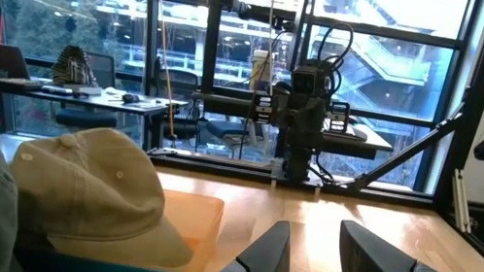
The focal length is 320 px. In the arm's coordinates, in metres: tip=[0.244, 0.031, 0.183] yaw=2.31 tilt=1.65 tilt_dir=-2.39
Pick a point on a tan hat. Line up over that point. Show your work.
Tan hat: at (91, 192)
Spot straight below the gripper: below the picture
Offset right in the picture ≈ -0.174 m
Offset up in the picture ≈ 0.176 m
Picture right, in the arm's axes = (cos(yaw), sin(yaw)) = (cos(2.31), sin(2.31)) = (-0.674, 0.739)
Picture up, in the arm's axes = (-sin(yaw), cos(yaw)) = (-0.739, -0.674)
Move = offset right × picture right + offset up × picture up = -0.174 × (-0.674, 0.739) + 0.176 × (-0.739, -0.674) = (-0.013, -0.247) m
Target = tip + move = (0.244, 0.031) + (-0.013, -0.247) = (0.231, -0.216) m
Distance to move = √((-0.013)² + (-0.247)²) = 0.247 m
Lined up already (within 0.02 m)? 0.247 ≥ 0.02, so no
